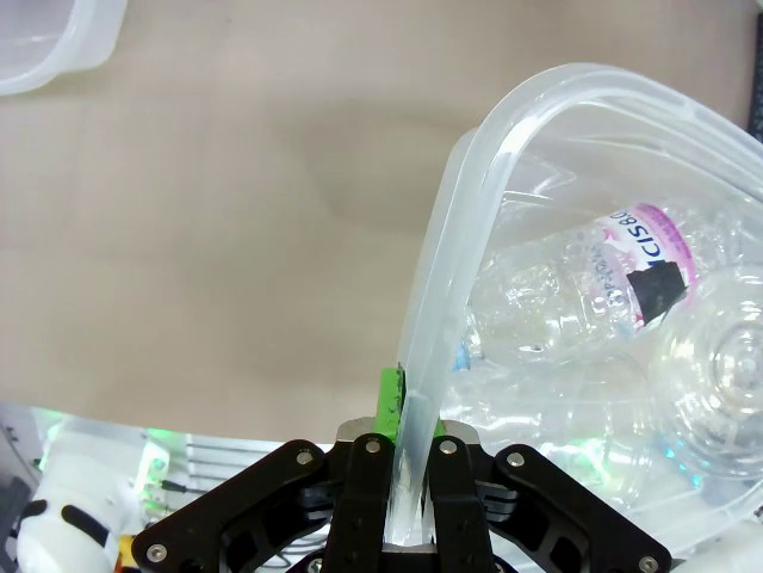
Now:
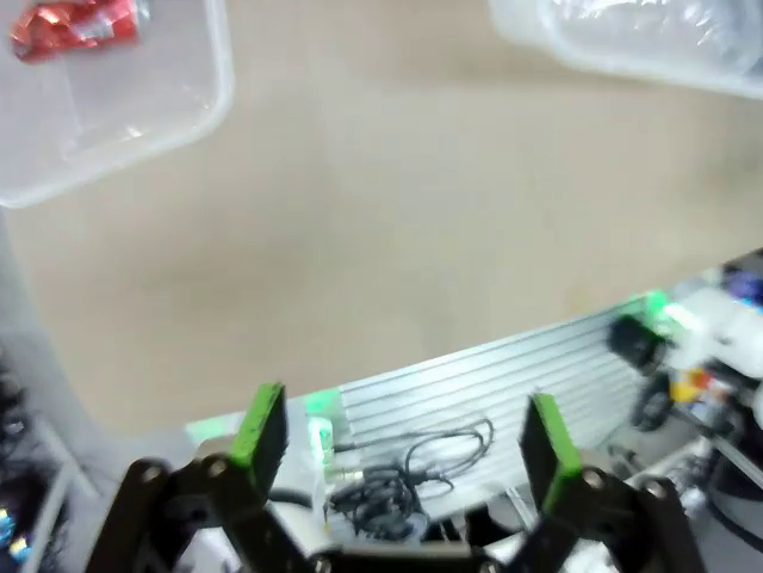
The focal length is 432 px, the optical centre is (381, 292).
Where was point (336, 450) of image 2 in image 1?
[164, 486]
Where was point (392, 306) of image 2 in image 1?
[237, 366]
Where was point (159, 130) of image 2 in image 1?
[49, 71]
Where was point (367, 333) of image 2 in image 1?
[200, 386]
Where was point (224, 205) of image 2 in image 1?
[81, 180]
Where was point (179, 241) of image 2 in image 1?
[29, 203]
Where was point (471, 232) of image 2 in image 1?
[360, 313]
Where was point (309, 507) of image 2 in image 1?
[100, 543]
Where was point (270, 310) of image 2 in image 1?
[98, 318]
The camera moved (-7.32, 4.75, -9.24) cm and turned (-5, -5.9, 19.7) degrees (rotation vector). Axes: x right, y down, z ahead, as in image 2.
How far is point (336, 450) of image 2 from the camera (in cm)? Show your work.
Match in image 1: (164, 486)
Lens distortion: too large to triangulate
Depth by eye ≈ 62.5 cm
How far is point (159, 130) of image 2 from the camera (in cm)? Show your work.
Match in image 1: (49, 71)
Lens distortion: too large to triangulate
Depth by eye ≈ 32.8 cm
